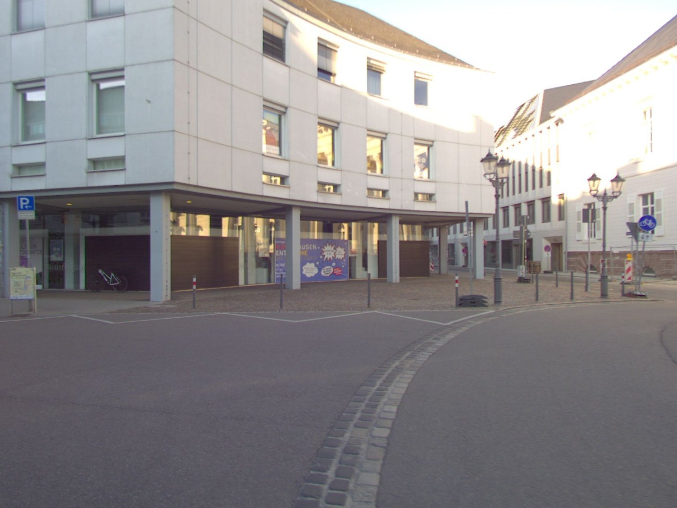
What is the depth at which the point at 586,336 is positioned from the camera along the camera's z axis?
8.21 meters

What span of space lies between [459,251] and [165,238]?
53713 millimetres

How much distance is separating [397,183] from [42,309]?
16340 mm

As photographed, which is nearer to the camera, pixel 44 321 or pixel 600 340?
pixel 600 340

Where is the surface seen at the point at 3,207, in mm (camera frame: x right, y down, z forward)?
(-12076, -1638, 15421)

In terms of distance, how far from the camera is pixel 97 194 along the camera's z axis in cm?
1441

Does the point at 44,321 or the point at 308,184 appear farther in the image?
the point at 308,184

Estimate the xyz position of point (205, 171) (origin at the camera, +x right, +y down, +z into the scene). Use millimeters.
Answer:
(-4450, -2667, 14706)

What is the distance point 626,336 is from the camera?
8.22m

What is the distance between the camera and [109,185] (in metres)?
14.0

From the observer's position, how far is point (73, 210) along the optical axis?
1813 centimetres

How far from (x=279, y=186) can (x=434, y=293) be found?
7965 millimetres

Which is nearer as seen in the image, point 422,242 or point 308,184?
point 308,184

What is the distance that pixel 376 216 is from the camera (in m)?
23.4

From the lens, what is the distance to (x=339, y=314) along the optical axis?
1160 centimetres

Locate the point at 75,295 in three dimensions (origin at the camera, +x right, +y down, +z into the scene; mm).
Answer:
(-10058, 1570, 16600)

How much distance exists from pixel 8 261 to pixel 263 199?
9.47 metres

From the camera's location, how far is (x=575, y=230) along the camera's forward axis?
3693cm

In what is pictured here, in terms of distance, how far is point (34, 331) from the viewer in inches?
340

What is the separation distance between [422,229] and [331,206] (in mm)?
9713

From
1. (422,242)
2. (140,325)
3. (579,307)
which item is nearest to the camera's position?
(140,325)

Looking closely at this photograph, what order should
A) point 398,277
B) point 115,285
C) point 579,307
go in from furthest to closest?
point 398,277
point 115,285
point 579,307

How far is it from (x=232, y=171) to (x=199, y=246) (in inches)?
161
